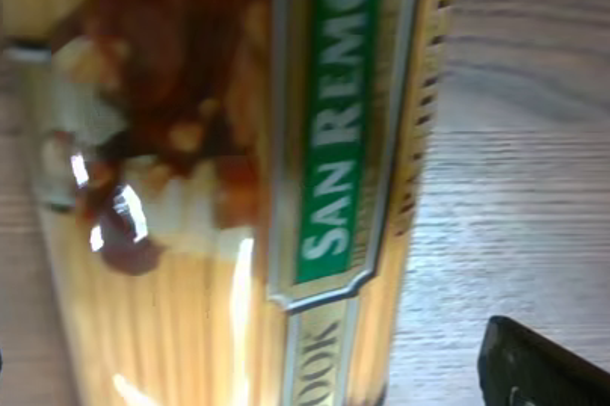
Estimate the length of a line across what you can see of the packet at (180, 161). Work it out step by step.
Physical span ≈ 7.6 cm
Opposite edges: (29, 161), (420, 161)
Apparent span = 420 − 29 = 391 px
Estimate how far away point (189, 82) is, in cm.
7.9
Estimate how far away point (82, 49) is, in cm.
7.8
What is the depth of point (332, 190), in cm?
9.3
